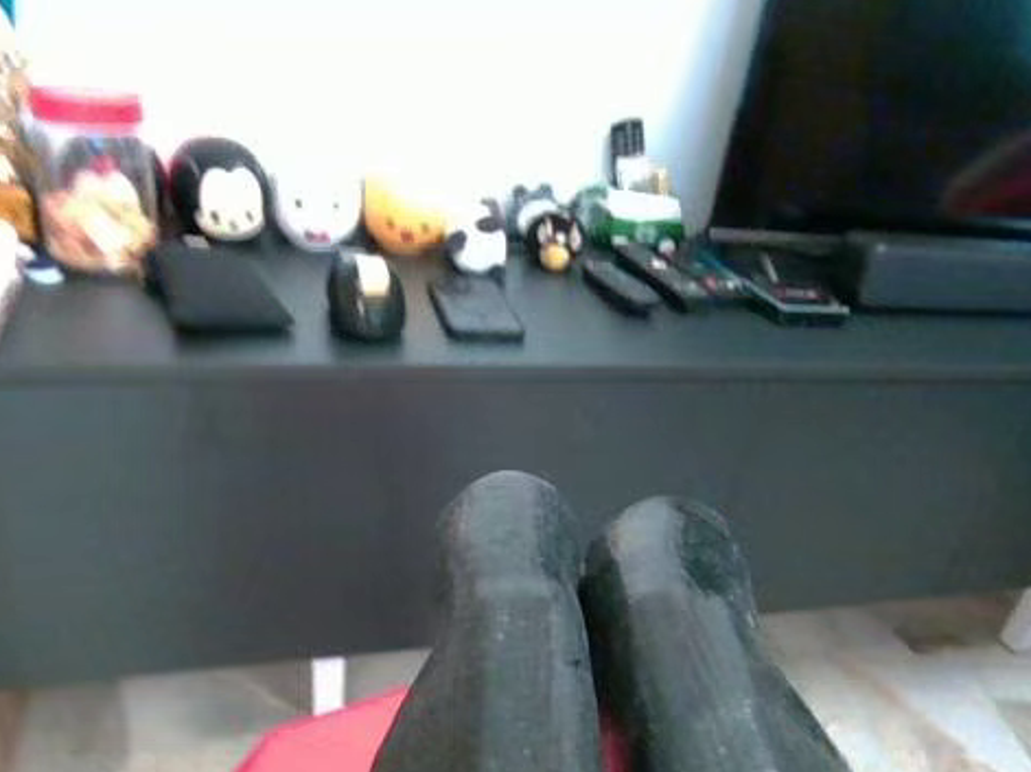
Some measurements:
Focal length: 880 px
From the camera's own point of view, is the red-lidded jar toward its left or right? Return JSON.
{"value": "left"}
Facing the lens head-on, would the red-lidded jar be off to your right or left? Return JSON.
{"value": "right"}
